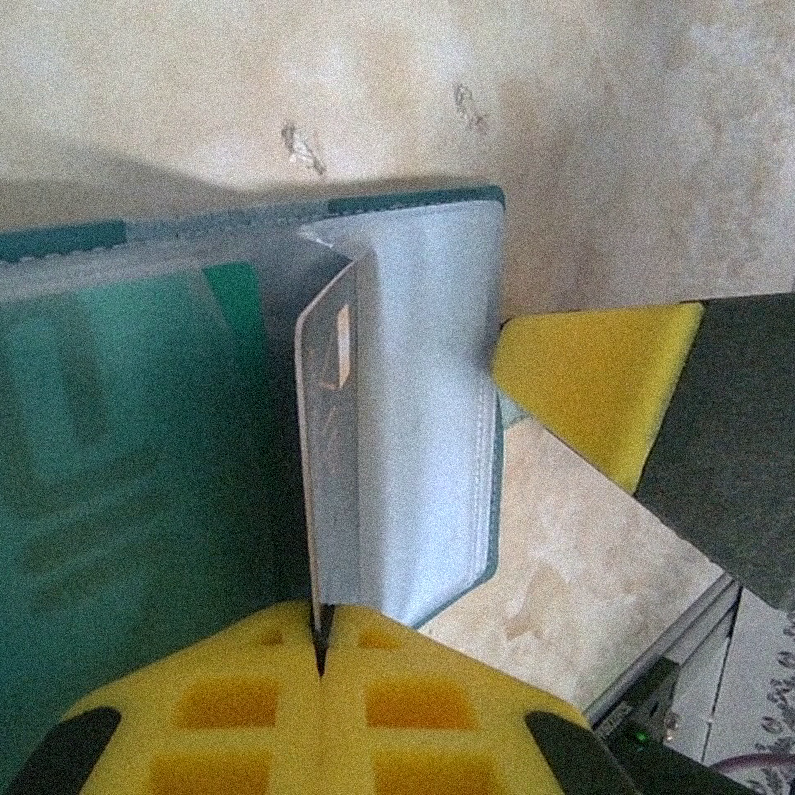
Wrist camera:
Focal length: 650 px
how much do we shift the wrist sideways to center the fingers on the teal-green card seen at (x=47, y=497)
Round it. Left by 4 cm
